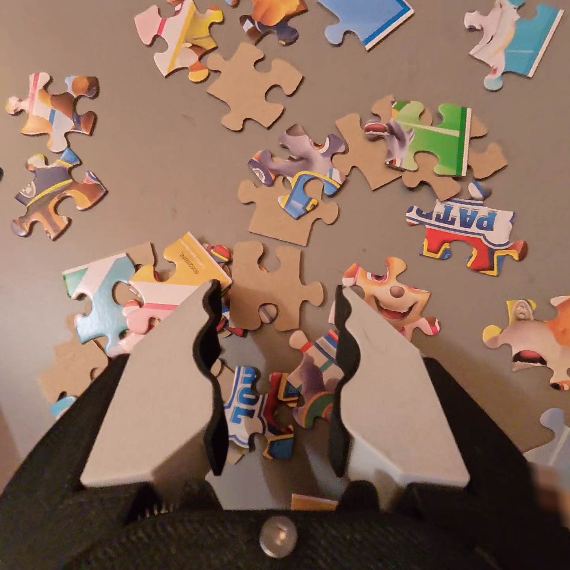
Where along the depth axis is point <161, 202>, counting from the camera, in centimetres? No need to be exact.

17 cm.

Where along the depth axis is the grey bench near <159, 187>, counting from the camera, in centimetres? No need to be exact.

17 cm.

Where along the depth axis is point <125, 314>, counting from the camera, in centimetres? No need to be exact.

16 cm.

Where along the depth axis is point <566, 26>, counting from the camera, in centimetres? No need to be exact.

17 cm.

